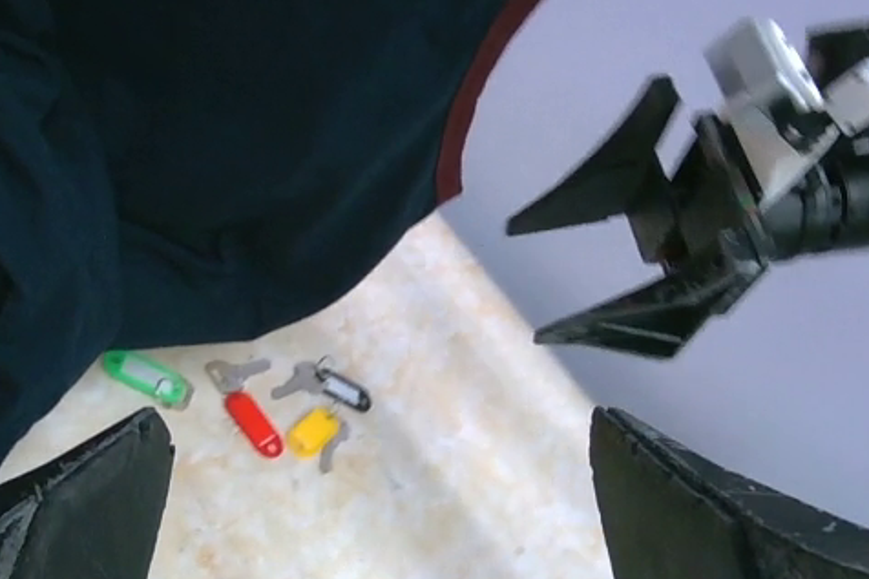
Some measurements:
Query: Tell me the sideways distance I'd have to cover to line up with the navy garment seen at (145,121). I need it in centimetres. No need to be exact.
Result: left 12
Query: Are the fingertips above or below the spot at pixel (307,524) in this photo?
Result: above
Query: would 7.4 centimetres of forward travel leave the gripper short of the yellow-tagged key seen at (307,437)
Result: yes
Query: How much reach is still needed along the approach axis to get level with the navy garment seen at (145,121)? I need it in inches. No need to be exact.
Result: 9
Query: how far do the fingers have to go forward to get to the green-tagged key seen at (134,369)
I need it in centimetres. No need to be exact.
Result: 16
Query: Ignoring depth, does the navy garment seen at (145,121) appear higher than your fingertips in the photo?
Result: yes
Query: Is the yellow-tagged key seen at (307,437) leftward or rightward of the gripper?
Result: left
